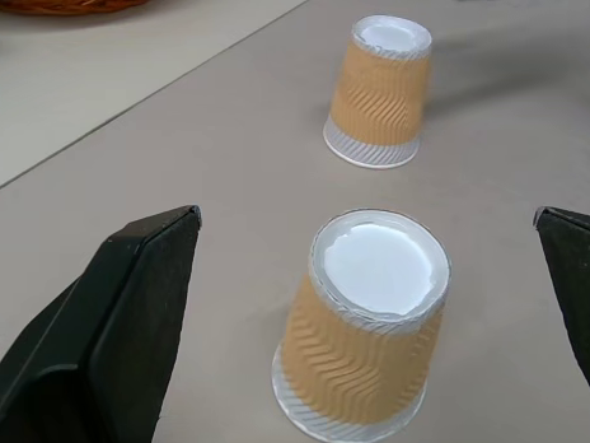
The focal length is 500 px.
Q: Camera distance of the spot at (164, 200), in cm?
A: Maybe 29.9 centimeters.
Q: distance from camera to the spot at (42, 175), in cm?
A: Somewhere near 30.8 centimeters.
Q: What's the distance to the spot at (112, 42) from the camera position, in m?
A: The spot at (112, 42) sits about 0.415 meters away.
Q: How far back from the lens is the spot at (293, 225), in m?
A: Somewhere near 0.290 meters.
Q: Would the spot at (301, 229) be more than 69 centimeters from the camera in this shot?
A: no
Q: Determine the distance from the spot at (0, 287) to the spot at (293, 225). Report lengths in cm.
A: 15.0 centimeters or so.
